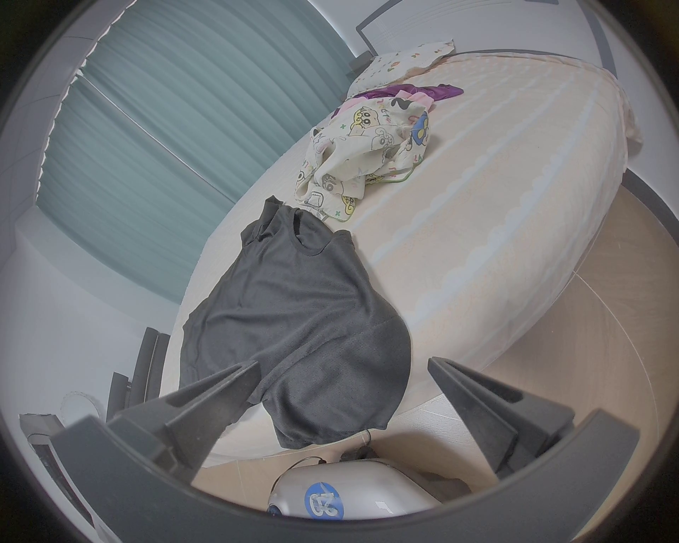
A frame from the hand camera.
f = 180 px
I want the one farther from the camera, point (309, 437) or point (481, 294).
point (309, 437)

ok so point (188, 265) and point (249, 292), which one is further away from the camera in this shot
point (188, 265)

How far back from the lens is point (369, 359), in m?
0.142 metres

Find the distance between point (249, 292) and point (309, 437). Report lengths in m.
0.246 metres

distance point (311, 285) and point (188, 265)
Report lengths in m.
2.269 metres

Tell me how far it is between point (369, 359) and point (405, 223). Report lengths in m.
0.145 metres

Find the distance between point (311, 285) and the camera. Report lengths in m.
0.223 metres

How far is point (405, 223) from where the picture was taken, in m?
0.194 metres

